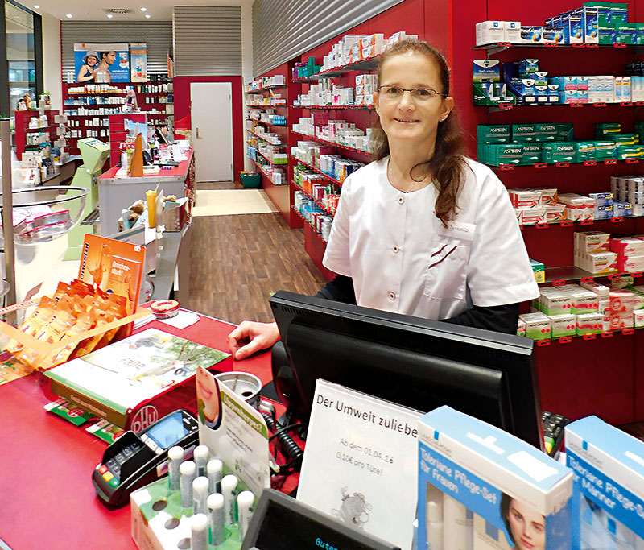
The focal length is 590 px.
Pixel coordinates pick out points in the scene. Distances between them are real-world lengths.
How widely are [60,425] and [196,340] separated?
544 millimetres

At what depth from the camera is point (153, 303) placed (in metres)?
2.13

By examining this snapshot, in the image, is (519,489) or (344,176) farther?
(344,176)

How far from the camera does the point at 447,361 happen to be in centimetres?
91

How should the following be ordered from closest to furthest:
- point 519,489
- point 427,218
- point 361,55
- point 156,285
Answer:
point 519,489 < point 427,218 < point 156,285 < point 361,55

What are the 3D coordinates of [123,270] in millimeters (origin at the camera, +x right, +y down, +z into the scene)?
(-621, -13, 1845)

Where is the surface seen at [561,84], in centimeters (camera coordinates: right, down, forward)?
(121, -96, 298)

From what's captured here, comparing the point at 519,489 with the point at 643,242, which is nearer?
the point at 519,489

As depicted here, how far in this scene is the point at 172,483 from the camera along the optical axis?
1104 mm

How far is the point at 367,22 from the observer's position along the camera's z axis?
15.8 feet

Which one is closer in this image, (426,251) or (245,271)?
(426,251)

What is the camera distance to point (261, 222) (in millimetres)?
10125

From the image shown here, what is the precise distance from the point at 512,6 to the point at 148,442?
284 cm

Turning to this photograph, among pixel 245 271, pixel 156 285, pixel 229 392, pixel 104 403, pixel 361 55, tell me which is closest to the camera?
pixel 229 392

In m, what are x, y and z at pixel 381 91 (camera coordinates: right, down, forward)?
(0.18, -0.56, 1.78)

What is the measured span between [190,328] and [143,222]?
142 cm

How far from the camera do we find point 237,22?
1466 cm

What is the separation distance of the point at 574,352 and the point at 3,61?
10.1 feet

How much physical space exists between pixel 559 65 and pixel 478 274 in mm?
1948

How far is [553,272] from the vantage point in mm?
3273

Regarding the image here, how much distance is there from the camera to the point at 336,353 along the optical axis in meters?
1.03

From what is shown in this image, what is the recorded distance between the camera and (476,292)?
69.2 inches

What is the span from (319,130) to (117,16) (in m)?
12.1
